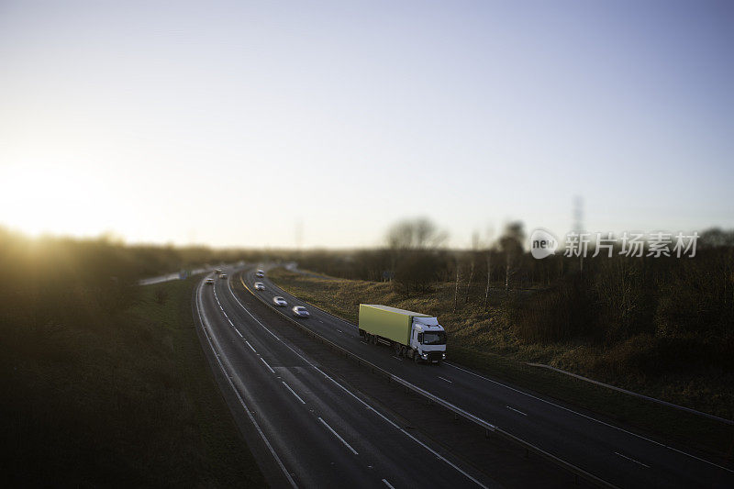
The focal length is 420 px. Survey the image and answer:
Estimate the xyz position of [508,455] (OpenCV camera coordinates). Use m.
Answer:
(6.27, 9.34, 18.45)

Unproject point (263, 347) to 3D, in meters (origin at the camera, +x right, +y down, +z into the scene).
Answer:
(-9.59, 9.54, 38.72)

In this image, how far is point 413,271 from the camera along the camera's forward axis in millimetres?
67000

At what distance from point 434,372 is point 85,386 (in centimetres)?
2284

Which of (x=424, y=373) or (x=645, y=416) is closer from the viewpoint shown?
(x=645, y=416)

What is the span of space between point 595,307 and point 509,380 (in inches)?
528

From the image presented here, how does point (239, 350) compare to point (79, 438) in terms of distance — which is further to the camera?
point (239, 350)

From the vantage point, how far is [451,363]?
1409 inches

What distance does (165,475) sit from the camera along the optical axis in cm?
1534

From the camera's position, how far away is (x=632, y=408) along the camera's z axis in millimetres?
25141

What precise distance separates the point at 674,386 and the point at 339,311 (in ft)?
145

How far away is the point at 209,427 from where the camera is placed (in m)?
20.4

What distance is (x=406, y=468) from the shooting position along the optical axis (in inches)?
672

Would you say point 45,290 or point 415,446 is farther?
point 45,290

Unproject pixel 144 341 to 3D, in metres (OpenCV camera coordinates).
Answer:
(-17.63, 7.71, 33.03)

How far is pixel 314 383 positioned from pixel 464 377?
447 inches

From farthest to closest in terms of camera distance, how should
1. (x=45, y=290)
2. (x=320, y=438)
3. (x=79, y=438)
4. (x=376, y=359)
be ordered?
1. (x=376, y=359)
2. (x=45, y=290)
3. (x=320, y=438)
4. (x=79, y=438)

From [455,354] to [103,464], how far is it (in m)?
29.6

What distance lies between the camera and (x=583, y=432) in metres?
21.5

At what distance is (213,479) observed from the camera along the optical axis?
1577 centimetres

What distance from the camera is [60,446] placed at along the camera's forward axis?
15.6m

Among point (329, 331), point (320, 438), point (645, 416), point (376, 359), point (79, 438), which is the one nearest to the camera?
point (79, 438)

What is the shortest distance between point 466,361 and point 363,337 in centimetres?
1237
